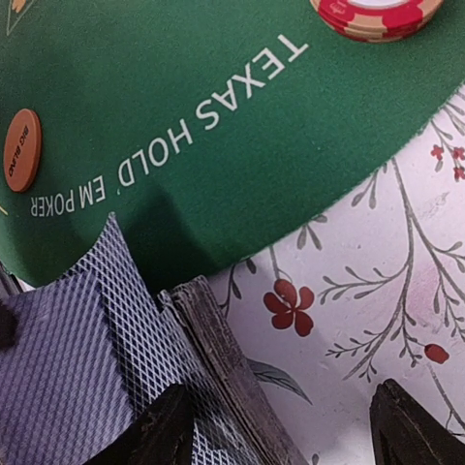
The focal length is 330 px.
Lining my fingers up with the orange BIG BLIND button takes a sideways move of six inches to the left.
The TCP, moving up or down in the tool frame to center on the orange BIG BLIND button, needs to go three inches up.
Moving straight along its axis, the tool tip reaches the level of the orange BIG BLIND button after four inches.
